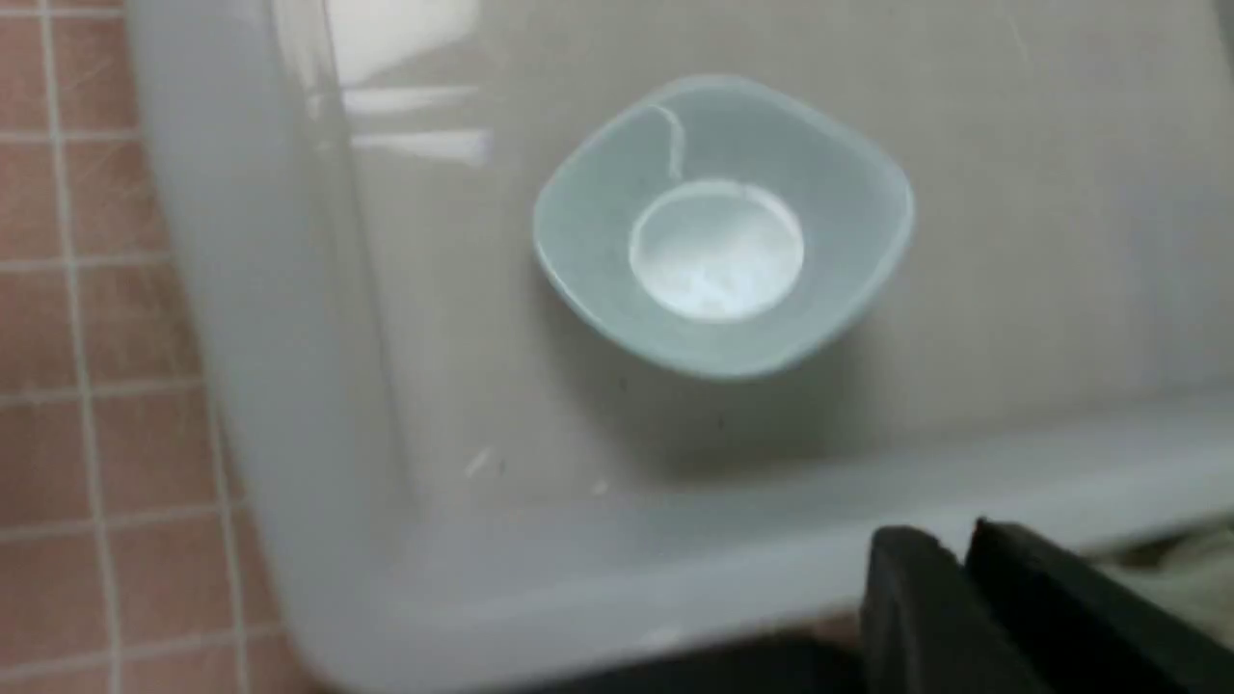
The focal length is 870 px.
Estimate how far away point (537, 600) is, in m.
0.203
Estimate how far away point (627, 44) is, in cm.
35.0
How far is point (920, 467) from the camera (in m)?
0.337
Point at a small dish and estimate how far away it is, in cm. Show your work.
Location: (726, 205)
Edge pixels: (595, 132), (850, 323)
Apparent span = sqrt((850 - 595)**2 + (323 - 132)**2) = 319 px
Actual span ~ 11.9 cm
Distance = focal length * actual span / apparent span = 870 * 11.9 / 319 = 32.5 cm
